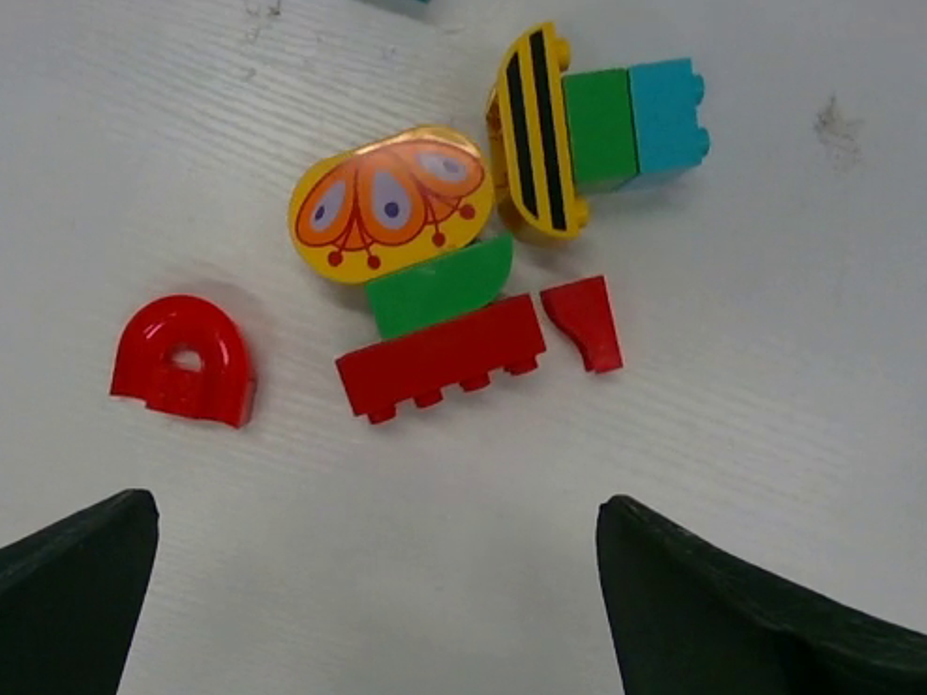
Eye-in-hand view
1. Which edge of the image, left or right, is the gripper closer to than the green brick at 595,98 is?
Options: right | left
left
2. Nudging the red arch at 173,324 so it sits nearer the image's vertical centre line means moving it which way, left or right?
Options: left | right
right
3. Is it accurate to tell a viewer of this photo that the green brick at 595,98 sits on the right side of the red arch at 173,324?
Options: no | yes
yes
